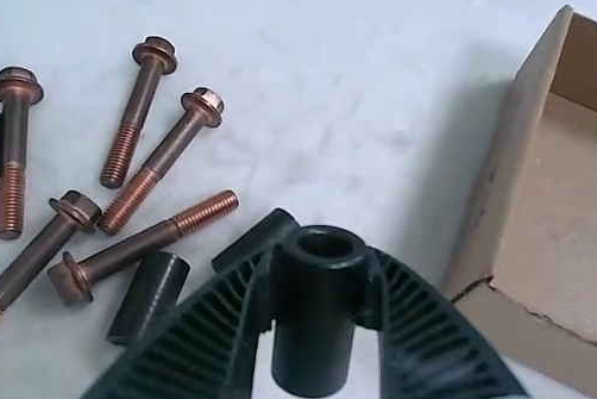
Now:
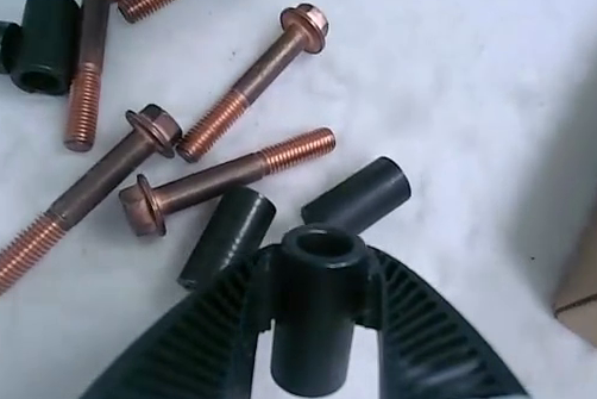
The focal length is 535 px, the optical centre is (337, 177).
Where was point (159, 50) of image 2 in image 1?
[75, 142]
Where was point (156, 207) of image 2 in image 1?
[81, 278]
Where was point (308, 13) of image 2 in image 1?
[203, 96]
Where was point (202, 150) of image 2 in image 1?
[120, 223]
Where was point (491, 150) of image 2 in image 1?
[373, 190]
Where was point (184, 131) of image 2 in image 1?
[103, 209]
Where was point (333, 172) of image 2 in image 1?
[238, 226]
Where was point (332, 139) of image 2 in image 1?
[234, 199]
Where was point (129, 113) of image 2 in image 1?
[51, 201]
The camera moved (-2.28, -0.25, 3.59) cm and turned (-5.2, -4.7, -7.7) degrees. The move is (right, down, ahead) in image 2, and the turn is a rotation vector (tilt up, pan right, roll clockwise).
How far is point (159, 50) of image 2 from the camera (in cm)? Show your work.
Match in image 1: (75, 142)
Lens distortion: small
Corrected for the turn = (75, 142) rotated by (5.2, 4.7, 7.7) degrees = (134, 64)
Shift in x = 134 − 159 = -25 px
Pixels from centre = 134 − 337 = -203 px
Depth = (focal length × move right − pixels from centre × move ahead) / shift = (535 × (-2.28) − (-203) × 3.59) / (-25) = (-1219.8 − (-728.77)) / (-25) = -491.03 / (-25) = 19.6 cm
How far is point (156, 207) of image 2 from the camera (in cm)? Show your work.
Match in image 1: (81, 278)
Lens distortion: small
Corrected for the turn = (81, 278) rotated by (5.2, 4.7, 7.7) degrees = (128, 195)
Shift in x = 128 − 156 = -28 px
Pixels from centre = 128 − 337 = -209 px
Depth = (focal length × move right − pixels from centre × move ahead) / shift = (535 × (-2.28) − (-209) × 3.59) / (-28) = (-1219.8 − (-750.31)) / (-28) = -469.49 / (-28) = 16.8 cm
